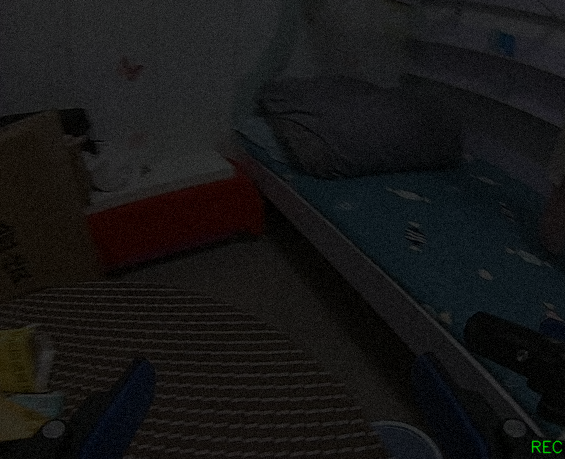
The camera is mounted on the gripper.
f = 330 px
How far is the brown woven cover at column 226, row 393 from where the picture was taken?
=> 240 mm
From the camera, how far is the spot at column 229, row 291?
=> 1347 mm
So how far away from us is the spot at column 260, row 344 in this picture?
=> 283 mm
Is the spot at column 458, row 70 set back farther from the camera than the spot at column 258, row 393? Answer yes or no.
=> Yes
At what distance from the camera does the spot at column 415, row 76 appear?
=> 1840 mm
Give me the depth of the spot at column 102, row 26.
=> 1106 mm
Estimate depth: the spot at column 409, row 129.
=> 1279 mm
